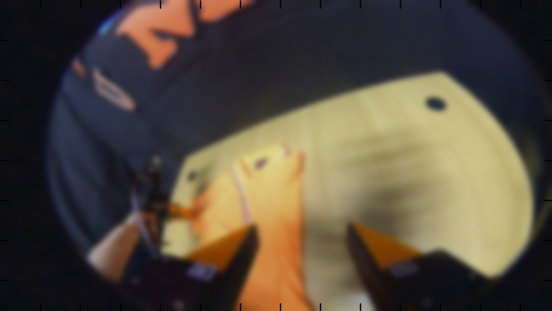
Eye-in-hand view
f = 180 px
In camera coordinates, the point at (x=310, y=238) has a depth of 0.260 meters.
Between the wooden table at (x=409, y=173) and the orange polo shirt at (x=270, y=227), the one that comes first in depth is the wooden table.
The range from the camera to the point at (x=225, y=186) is 0.467 meters.
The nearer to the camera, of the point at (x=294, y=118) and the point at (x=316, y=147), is the point at (x=316, y=147).
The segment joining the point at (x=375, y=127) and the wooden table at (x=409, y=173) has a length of 0.146 meters.
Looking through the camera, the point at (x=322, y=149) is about 0.372 meters away.
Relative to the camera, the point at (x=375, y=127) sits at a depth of 0.325 meters.
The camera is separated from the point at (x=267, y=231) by 0.306 meters.
